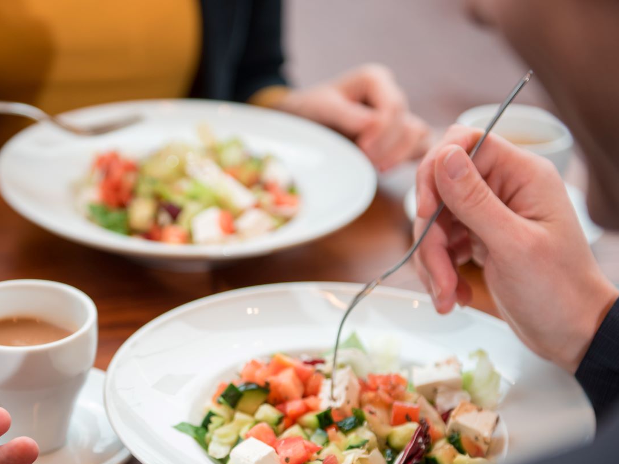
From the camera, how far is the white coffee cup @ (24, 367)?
Maybe 60.4 centimeters.

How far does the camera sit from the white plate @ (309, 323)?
Roughly 71.8 centimeters from the viewpoint.

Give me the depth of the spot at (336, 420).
About 63.1 centimeters from the camera.

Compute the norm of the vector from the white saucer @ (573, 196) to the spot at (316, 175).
Estimated: 18.7 centimeters.

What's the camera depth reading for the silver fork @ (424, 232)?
Estimated at 66.3 centimeters.

